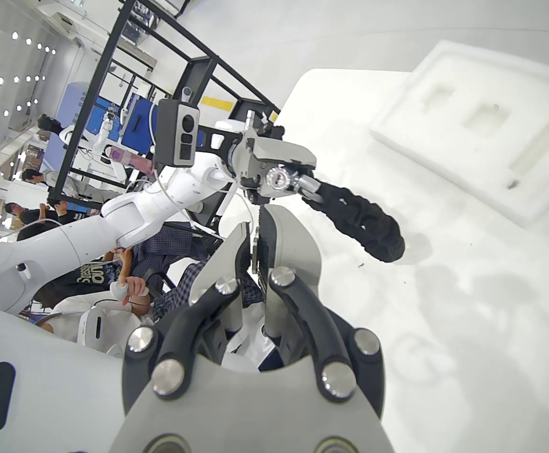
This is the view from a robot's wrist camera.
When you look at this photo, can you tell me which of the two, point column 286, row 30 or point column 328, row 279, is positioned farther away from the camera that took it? point column 286, row 30
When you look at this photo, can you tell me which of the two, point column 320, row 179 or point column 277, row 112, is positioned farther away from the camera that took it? point column 277, row 112
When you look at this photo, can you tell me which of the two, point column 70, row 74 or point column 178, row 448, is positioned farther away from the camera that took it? point column 70, row 74
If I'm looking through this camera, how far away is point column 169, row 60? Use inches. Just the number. 157.3
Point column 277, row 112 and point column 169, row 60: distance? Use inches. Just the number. 171.5
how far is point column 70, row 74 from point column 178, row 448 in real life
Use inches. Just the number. 286.5
